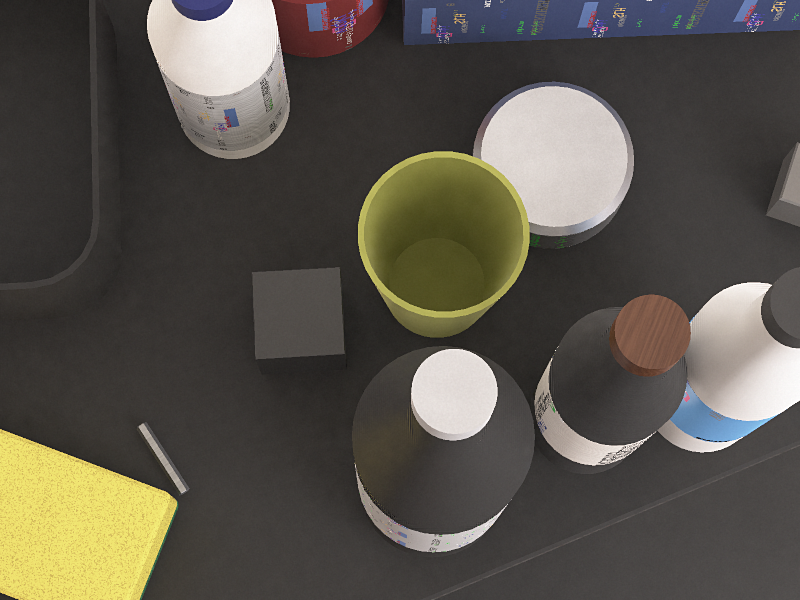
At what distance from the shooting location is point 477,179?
815 millimetres

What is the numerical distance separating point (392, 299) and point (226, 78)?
0.132 metres

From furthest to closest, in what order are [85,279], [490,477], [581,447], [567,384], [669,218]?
[669,218]
[85,279]
[581,447]
[567,384]
[490,477]

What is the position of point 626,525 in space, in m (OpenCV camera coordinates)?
(0.235, 0.234, 1.743)

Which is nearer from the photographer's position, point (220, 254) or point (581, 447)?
point (581, 447)

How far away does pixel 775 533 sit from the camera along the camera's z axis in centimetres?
174.2

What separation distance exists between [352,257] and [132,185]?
12.6 cm

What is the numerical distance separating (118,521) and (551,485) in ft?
0.735

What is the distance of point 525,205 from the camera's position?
2.869 ft

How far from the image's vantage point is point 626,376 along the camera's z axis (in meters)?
0.685

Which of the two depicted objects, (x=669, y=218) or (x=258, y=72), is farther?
(x=669, y=218)

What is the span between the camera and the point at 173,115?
920mm

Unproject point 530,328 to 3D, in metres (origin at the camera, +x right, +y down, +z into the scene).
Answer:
(0.070, 0.015, 0.896)

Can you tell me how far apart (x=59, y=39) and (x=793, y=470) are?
107.4 centimetres

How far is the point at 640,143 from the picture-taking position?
3.015 ft

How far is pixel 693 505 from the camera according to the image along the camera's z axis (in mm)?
1748

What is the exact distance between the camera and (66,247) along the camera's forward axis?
901 millimetres
